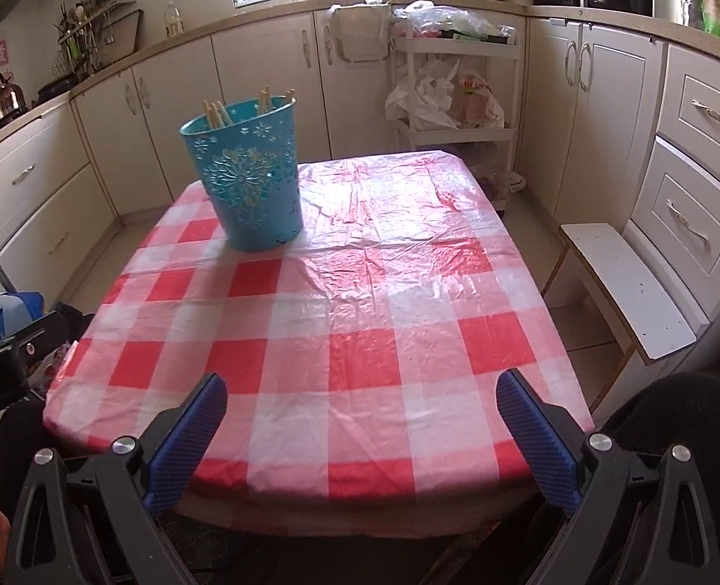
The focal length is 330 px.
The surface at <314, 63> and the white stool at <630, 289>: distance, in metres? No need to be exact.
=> Estimated: 1.14m.
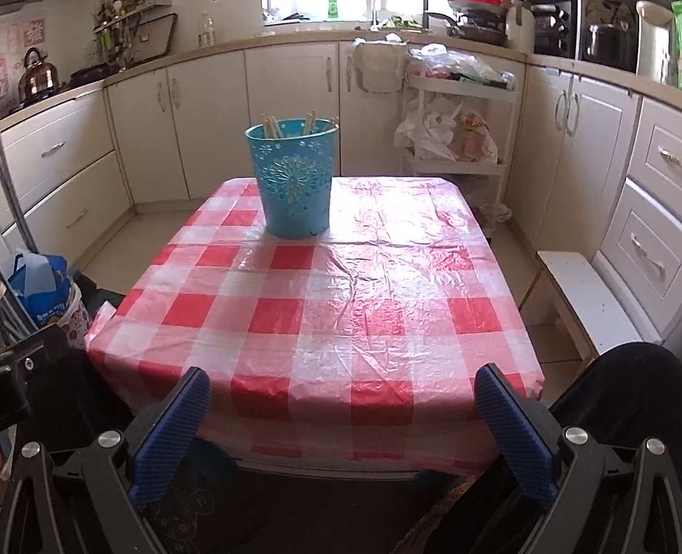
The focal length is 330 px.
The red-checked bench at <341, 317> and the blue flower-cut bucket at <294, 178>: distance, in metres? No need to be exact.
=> Estimated: 0.20m.
